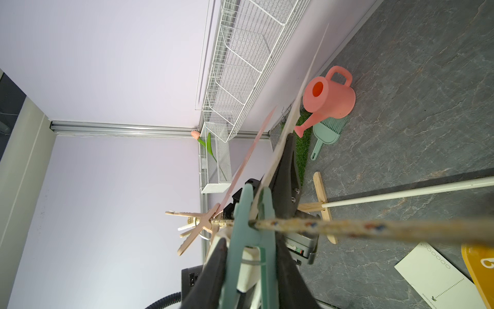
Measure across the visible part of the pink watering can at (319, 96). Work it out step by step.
Real size: about 11.3 cm
Edges: (312, 80), (329, 117)
Size in the image = sqrt((329 - 312)^2 + (117 - 80)^2) = 41 px
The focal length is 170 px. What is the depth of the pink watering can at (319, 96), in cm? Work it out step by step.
Depth = focal length * real size / size in the image = 170 * 11.3 / 41 = 46.9 cm
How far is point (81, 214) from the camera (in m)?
0.64
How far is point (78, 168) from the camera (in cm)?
69.0
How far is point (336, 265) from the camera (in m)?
0.56
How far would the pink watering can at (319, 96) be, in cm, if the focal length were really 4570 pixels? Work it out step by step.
Depth = focal length * real size / size in the image = 4570 * 11.3 / 41 = 1259.5 cm
